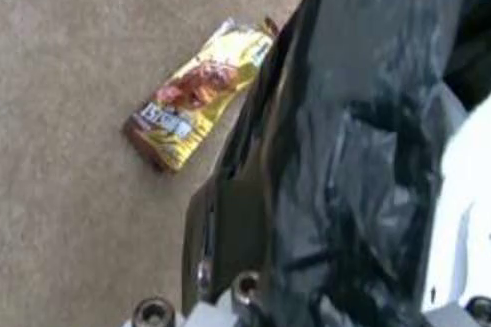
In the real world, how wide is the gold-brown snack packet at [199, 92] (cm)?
~6.8 centimetres
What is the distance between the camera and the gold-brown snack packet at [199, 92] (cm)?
~55.8 centimetres
